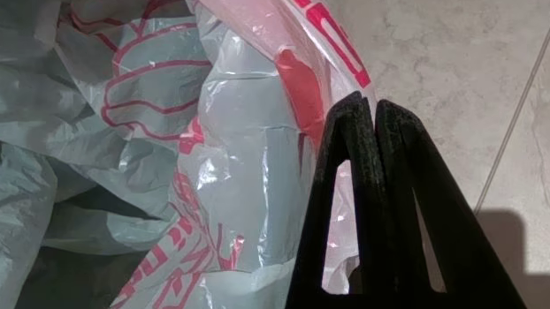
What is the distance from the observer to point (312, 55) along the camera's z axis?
151 millimetres

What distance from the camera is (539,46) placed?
405 millimetres

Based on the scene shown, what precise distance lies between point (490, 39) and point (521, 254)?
6.37 inches

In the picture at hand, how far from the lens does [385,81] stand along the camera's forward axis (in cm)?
44.0

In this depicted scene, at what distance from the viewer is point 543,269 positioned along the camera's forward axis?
14.62 inches

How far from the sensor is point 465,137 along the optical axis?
0.409 m

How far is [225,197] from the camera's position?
0.147 meters

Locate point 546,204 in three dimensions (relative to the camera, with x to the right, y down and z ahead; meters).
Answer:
(0.188, 0.034, 0.379)

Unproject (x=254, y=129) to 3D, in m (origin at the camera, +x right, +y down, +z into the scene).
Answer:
(-0.005, -0.007, 0.150)

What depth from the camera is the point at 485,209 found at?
1.290 ft

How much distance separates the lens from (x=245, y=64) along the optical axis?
0.154 m

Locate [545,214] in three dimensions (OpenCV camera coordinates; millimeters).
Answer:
(186, 42, 378)

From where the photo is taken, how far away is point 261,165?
0.483 feet
